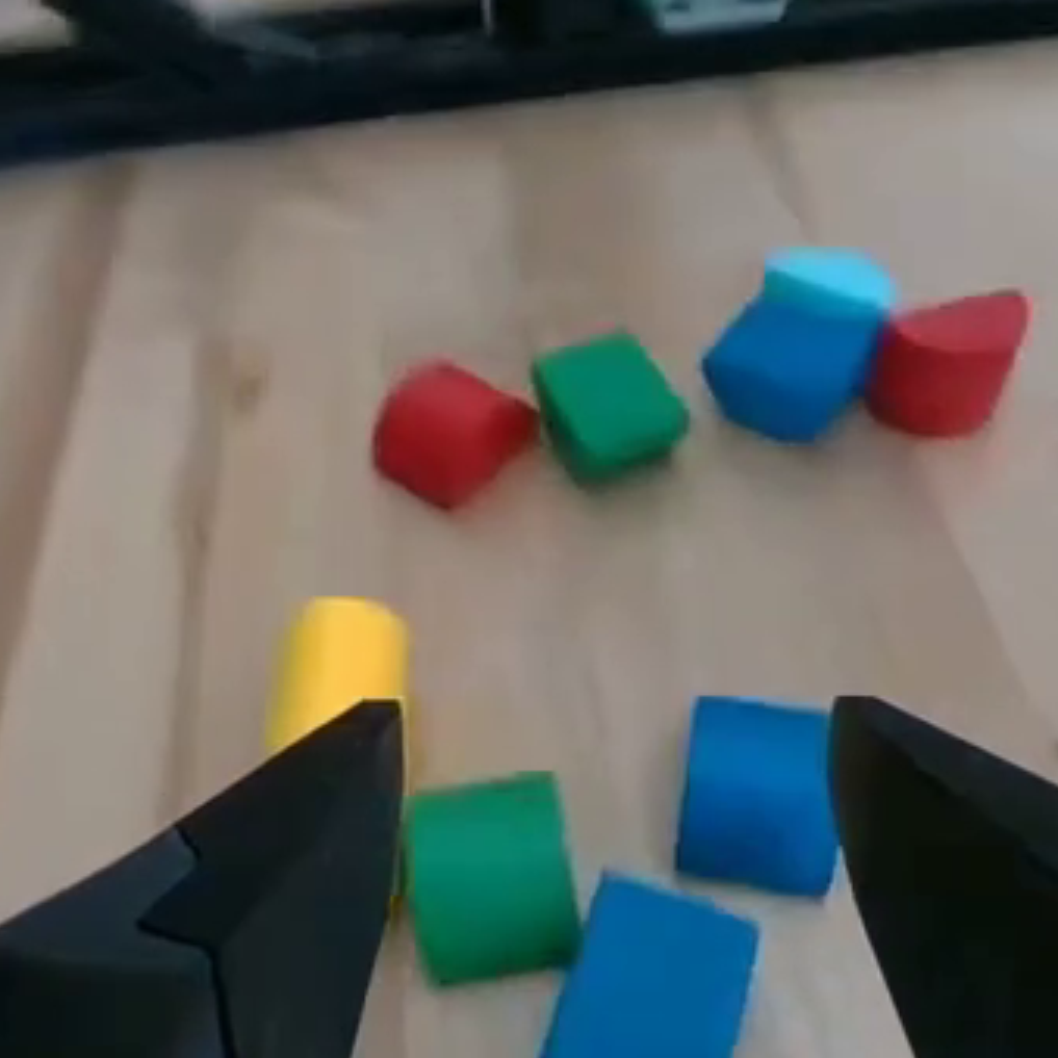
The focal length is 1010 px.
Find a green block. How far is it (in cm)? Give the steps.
Position in the image: (491, 878)
Edge pixels: (473, 783), (504, 974)
Apparent size = √((504 - 473)² + (974 - 783)²) = 193 px
Physical size ≈ 3.5 cm
Depth = focal length · physical size / apparent size = 1010 · 3.5 / 193 = 18.3 cm
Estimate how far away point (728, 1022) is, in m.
0.164
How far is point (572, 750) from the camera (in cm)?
22.1
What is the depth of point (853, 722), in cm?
9.8
